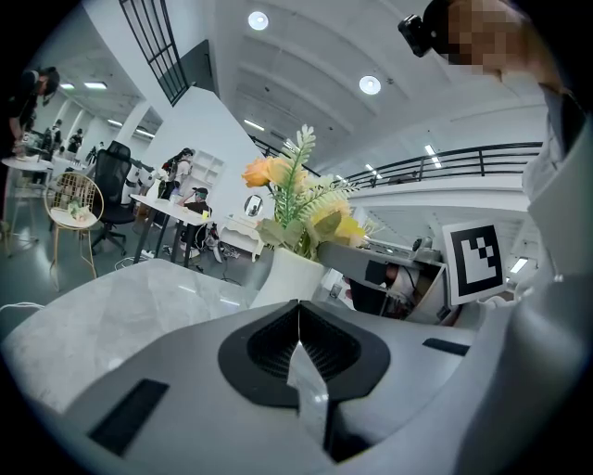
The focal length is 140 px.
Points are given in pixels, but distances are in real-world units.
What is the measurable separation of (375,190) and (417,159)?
4.074 ft

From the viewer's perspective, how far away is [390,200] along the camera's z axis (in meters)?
2.641

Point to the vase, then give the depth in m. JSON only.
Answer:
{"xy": [287, 277], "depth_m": 0.173}

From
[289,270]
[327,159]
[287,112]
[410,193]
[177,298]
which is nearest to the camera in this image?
[289,270]

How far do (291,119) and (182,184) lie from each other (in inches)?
224.33

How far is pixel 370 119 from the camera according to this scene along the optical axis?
4.082 m

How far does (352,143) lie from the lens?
527.8 cm

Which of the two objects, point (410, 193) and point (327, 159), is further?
point (327, 159)

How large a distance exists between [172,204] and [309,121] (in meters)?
6.658

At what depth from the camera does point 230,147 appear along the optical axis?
9.478 feet

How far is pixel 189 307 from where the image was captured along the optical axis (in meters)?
0.260

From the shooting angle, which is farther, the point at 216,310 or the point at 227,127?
the point at 227,127

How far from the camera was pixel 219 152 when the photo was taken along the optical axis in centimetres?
280.0

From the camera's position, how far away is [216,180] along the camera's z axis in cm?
288.0

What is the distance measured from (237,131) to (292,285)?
13.313ft

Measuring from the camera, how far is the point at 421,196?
2009 mm

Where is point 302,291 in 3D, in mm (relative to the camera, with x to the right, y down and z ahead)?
(6, 78, 178)

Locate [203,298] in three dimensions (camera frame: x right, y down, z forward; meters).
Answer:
(-0.258, 0.178, 0.319)
